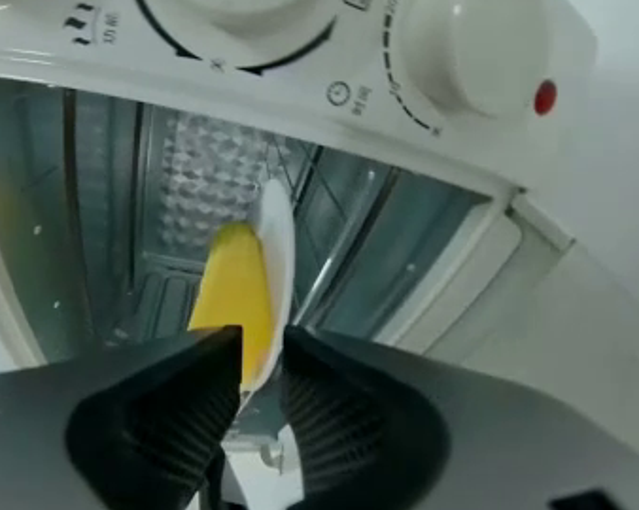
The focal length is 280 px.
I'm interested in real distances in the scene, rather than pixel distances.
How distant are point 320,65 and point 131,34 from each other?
4.7 centimetres

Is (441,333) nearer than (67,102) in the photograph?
No

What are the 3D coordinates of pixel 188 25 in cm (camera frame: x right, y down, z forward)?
(-2.8, -5.1, 4.6)

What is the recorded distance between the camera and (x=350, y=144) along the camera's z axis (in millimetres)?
83

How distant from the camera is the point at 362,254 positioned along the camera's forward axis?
20.7 centimetres

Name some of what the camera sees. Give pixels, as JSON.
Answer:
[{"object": "plate", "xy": [269, 225]}]

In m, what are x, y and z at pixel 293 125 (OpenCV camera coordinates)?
(-0.006, -0.036, 0.074)

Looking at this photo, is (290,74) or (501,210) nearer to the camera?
(290,74)

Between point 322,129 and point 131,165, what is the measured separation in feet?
0.95

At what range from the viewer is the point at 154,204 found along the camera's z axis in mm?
344

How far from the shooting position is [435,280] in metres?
0.15

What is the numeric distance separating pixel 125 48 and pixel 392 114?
0.238 ft

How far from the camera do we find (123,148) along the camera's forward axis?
0.24 m

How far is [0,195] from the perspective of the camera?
0.265 feet

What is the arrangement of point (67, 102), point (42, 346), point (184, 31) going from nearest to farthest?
point (184, 31)
point (67, 102)
point (42, 346)

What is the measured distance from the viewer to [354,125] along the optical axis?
0.245 ft

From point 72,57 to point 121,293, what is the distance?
39.1 centimetres

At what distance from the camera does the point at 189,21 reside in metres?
0.04
